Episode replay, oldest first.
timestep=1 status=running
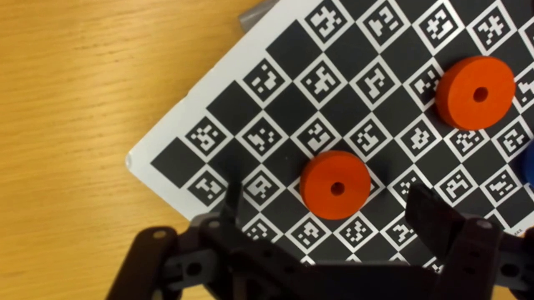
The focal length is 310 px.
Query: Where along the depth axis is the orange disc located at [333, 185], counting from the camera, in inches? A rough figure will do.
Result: 6 inches.
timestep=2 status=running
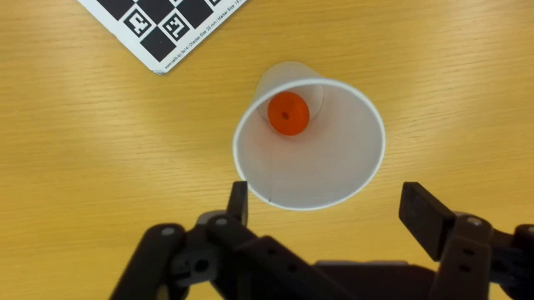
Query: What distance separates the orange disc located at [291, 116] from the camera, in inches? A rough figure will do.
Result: 10 inches.
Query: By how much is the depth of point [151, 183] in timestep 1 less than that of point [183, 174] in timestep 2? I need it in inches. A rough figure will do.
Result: 6 inches.
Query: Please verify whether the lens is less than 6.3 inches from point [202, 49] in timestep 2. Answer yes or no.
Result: No.
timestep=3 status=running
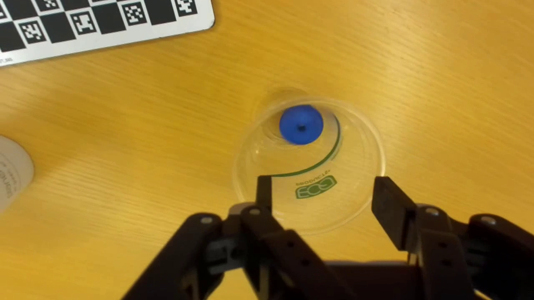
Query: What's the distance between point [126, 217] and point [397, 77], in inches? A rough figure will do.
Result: 12 inches.
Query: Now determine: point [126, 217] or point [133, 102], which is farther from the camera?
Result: Point [126, 217].
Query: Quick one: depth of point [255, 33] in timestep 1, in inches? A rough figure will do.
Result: 6 inches.
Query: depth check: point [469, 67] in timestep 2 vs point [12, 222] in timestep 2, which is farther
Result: Point [12, 222] in timestep 2.
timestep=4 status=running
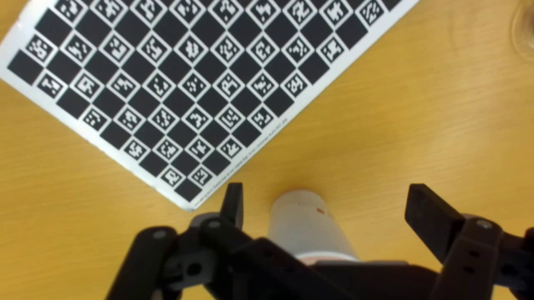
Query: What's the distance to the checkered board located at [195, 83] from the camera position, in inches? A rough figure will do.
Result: 10 inches.
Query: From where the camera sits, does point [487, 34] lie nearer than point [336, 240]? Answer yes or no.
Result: No.
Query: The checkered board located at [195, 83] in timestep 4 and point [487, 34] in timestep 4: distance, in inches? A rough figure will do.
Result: 10 inches.
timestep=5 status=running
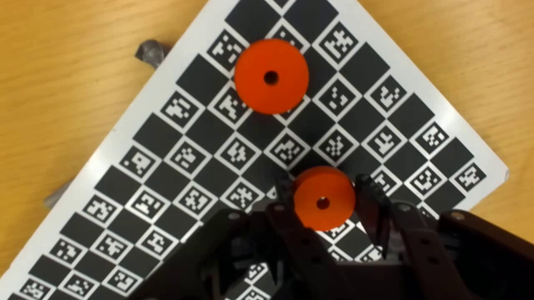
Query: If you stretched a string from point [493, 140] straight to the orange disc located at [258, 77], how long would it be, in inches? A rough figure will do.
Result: 6 inches.
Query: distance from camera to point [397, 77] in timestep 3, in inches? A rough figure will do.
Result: 11 inches.
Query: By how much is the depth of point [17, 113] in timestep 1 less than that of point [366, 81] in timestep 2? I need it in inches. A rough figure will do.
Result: 4 inches.
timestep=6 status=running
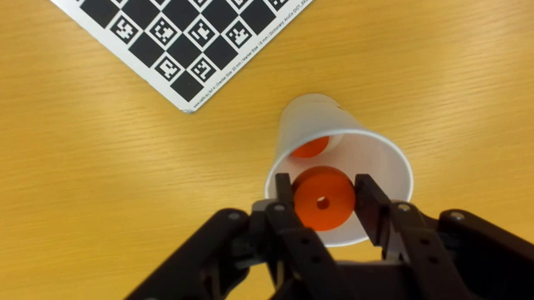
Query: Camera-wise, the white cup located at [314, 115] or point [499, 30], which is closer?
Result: The white cup located at [314, 115].
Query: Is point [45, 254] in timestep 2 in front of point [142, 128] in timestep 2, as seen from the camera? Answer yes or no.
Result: No.
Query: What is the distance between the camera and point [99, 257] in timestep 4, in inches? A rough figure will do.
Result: 13 inches.
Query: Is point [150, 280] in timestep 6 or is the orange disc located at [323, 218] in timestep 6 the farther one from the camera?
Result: The orange disc located at [323, 218] in timestep 6.
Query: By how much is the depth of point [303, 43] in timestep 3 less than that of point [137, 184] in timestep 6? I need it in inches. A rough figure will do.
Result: 2 inches.
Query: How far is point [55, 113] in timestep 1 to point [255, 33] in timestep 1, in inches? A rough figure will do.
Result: 5 inches.
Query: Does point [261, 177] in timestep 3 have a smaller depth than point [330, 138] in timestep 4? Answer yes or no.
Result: Yes.
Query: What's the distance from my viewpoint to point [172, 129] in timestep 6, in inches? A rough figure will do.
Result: 11 inches.
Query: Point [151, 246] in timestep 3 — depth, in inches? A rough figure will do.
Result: 13 inches.
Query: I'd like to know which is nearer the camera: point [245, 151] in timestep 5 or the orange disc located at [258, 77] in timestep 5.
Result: The orange disc located at [258, 77] in timestep 5.
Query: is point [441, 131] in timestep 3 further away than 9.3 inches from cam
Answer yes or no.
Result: Yes.
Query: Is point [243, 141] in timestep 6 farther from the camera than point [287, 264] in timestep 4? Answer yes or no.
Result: Yes.
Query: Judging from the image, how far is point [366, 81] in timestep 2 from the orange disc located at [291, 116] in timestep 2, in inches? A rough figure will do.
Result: 3 inches.
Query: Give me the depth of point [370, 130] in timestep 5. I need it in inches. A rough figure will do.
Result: 7 inches.
